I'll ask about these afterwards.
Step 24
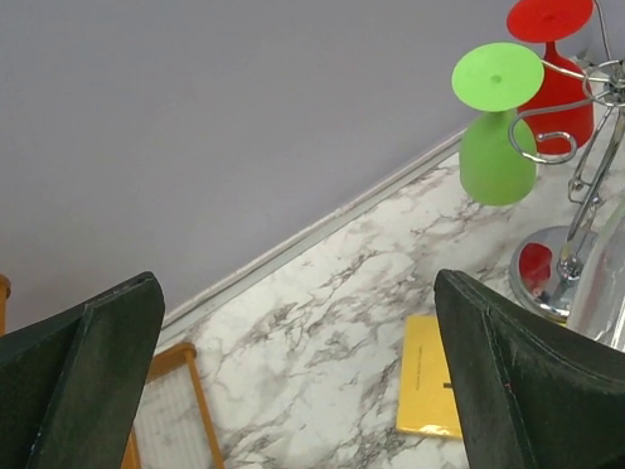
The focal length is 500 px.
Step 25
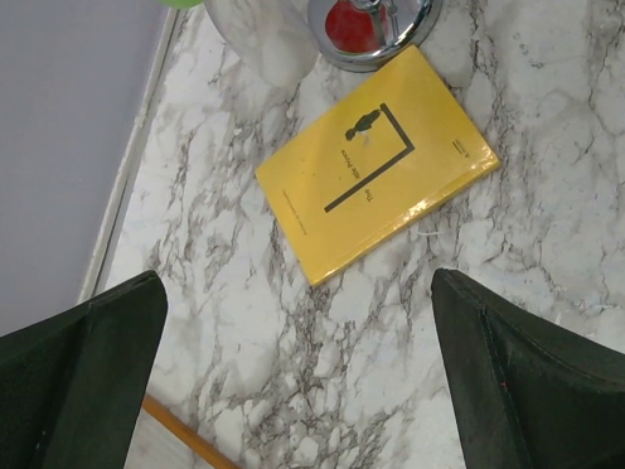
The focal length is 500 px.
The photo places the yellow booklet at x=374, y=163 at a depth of 0.482 m.
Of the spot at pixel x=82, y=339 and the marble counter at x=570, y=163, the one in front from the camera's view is the spot at pixel x=82, y=339.
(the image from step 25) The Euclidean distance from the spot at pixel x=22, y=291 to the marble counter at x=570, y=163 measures 0.628 m.
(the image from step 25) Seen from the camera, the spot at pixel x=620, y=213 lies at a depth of 0.392 m.
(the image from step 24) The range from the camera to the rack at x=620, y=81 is 0.392 m.
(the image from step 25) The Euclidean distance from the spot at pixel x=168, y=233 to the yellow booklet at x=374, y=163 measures 0.286 m.
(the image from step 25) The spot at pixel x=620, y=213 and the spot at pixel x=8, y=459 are 0.436 m apart.
